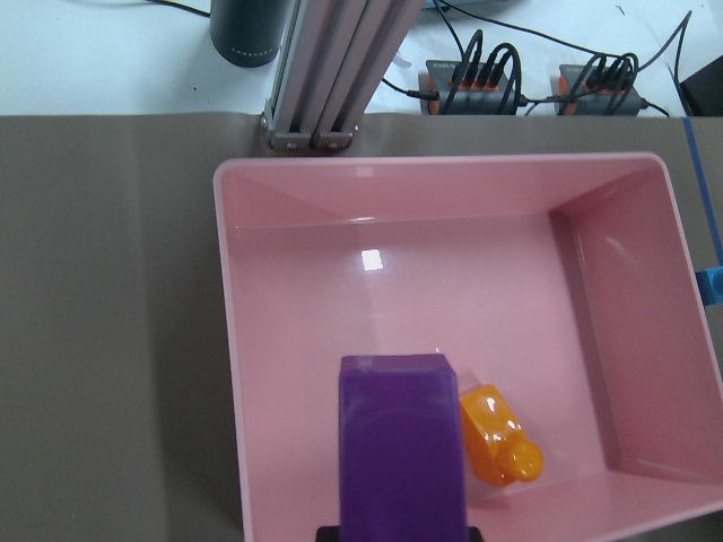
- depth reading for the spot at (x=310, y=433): 37 cm.
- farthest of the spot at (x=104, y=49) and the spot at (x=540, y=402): The spot at (x=104, y=49).
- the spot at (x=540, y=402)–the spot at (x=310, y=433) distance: 19 cm.
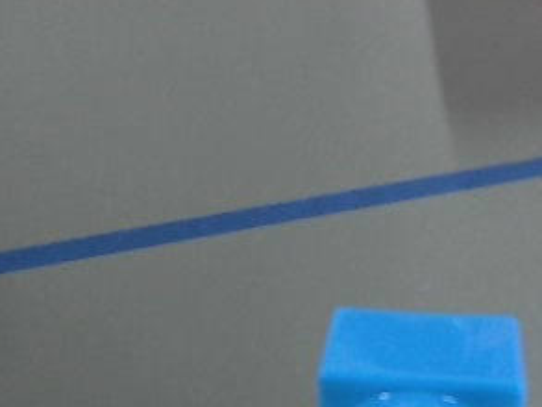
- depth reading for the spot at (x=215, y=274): 42 cm.
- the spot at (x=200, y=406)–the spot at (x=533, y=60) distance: 24 cm.
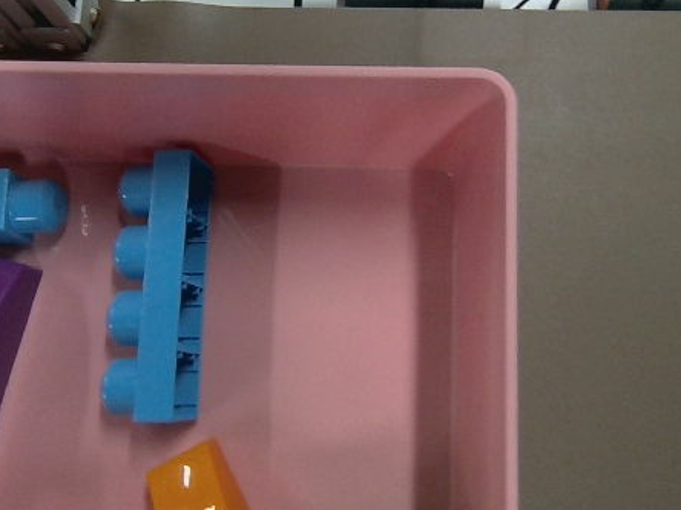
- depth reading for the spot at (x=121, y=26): 39 cm.
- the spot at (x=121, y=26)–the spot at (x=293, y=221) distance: 15 cm.
